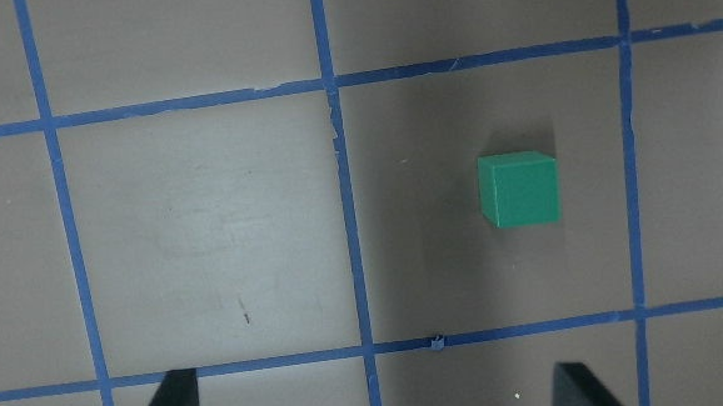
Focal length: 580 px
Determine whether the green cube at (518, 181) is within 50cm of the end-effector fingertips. yes
